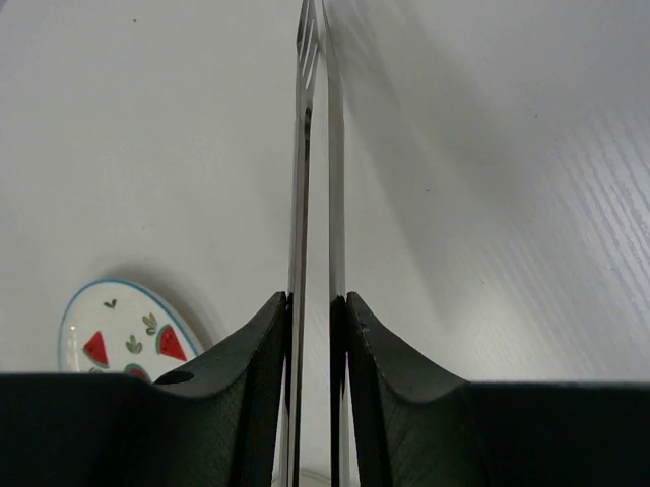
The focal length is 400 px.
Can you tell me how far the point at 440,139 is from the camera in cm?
21.7

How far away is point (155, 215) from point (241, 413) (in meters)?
0.29

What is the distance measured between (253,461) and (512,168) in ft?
0.61

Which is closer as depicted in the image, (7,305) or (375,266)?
(375,266)

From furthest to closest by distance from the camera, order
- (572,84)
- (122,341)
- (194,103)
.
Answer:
(122,341) > (194,103) > (572,84)

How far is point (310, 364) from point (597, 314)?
0.571 ft

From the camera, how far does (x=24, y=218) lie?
416 millimetres

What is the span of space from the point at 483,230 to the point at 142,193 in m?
0.27

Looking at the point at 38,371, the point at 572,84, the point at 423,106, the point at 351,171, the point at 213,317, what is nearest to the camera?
the point at 572,84

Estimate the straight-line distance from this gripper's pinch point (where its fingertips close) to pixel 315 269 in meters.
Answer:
0.12

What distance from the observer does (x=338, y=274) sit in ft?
0.84

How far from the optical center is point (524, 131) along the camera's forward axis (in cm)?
19.8

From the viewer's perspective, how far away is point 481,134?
0.679 feet

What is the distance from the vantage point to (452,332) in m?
0.23

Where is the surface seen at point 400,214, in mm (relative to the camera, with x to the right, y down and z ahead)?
(44, -19, 233)

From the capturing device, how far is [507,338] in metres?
0.22

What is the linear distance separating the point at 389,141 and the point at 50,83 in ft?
1.09

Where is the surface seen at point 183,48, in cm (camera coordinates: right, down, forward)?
(-10.3, -14.5, 28.8)

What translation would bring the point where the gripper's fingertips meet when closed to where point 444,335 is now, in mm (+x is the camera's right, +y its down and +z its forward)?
(73, 31, 82)

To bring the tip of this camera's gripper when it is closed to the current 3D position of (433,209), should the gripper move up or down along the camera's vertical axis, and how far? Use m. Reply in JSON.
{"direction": "up", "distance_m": 0.041}

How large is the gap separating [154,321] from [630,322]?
32.4cm

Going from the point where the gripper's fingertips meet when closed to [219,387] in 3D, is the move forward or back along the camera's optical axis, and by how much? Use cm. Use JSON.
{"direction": "back", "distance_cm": 7.9}

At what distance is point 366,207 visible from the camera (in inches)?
9.51

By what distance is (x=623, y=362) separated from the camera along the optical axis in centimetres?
19.3

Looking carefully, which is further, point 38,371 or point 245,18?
point 38,371

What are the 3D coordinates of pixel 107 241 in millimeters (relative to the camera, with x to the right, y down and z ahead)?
(-197, -5, 359)

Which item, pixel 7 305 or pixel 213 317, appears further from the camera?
pixel 7 305
